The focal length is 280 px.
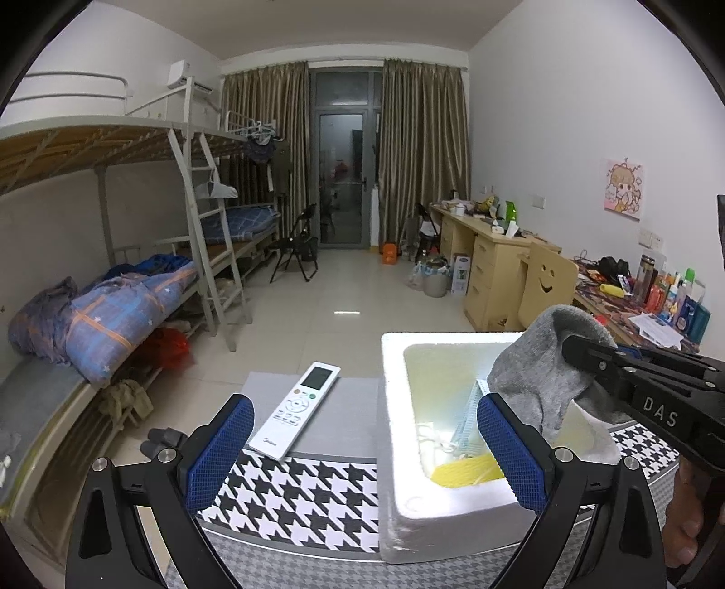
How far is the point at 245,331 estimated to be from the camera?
1.944 metres

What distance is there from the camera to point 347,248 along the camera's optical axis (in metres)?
3.889

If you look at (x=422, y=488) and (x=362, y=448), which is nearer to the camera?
(x=422, y=488)

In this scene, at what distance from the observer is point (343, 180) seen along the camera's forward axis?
3.447 meters

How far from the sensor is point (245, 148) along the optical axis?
2.186m

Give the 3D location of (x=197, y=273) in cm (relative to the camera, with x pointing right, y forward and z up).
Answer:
(-110.6, 160.2, 28.0)

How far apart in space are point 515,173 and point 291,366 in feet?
8.230

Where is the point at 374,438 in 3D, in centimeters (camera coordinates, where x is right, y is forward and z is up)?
(1.4, 34.1, -16.1)

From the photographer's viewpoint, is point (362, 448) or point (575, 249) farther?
point (575, 249)

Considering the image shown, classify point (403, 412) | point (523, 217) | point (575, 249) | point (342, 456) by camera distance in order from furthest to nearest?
point (523, 217) > point (575, 249) > point (342, 456) > point (403, 412)

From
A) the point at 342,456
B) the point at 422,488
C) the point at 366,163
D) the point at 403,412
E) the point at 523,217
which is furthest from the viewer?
the point at 366,163

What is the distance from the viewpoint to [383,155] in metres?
3.109

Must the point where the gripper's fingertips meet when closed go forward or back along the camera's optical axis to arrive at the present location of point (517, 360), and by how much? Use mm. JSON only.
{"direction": "forward", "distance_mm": 42}

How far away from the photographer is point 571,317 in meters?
0.146

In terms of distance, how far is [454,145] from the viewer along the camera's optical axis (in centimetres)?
300.5

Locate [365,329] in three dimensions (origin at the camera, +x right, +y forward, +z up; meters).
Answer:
(0.010, 2.025, -0.098)

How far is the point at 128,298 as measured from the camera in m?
0.861

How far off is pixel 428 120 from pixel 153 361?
3.804 metres

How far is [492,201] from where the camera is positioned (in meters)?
2.432

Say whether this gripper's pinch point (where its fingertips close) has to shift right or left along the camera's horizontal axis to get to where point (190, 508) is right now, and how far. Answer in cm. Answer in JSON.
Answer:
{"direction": "left", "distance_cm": 4.9}

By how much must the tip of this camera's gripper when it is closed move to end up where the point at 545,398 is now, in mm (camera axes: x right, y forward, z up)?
(118, 18, -19)

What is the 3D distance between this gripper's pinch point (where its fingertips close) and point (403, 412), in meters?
0.065

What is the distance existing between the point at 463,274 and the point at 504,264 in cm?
83.5

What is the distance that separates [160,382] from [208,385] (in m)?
0.364

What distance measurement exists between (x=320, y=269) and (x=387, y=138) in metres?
1.882

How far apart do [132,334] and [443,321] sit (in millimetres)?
2017

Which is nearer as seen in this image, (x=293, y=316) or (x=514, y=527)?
(x=514, y=527)
